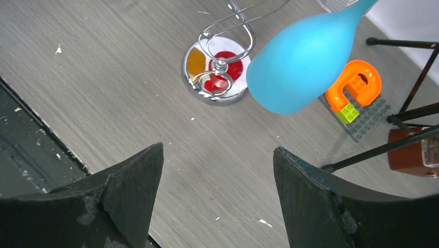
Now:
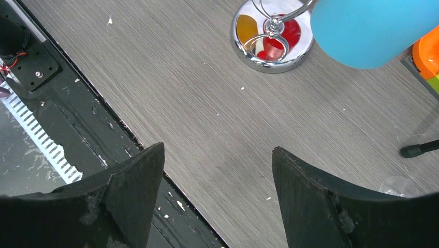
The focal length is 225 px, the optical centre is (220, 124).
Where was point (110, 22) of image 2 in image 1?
[59, 51]
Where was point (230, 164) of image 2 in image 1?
[182, 189]
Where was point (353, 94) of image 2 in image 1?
[284, 124]
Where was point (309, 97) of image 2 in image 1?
[250, 126]
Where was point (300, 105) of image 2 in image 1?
[243, 133]
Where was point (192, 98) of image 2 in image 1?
[145, 128]
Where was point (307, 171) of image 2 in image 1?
on the gripper
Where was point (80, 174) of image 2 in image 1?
hidden
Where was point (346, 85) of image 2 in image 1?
[279, 116]
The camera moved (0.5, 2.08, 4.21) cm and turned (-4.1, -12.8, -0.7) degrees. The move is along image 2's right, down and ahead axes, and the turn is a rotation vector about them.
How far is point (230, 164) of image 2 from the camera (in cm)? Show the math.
Same point in image 1: (182, 189)
Lens distortion: small
With the camera's turn undone = (182, 189) rotated by (4.1, 12.8, 0.7) degrees = (232, 171)
Parallax in y = 171 - 164 = 7 px, too small to triangulate
Estimated depth ≈ 36.6 cm
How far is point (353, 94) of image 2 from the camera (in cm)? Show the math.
Same point in image 1: (284, 124)
Lens distortion: small
With the camera's turn undone = (284, 124) rotated by (4.1, 12.8, 0.7) degrees = (343, 108)
Parallax in y = 108 - 94 = 14 px
Pixels from centre = 108 - 124 = -16 px
Depth = (focal length * move down - pixels from centre * move ahead) / parallax = (225 * 2.08 - (-16) * 4.21) / 14 = (468 - (-67.36)) / 14 = 535.36 / 14 = 38.2 cm
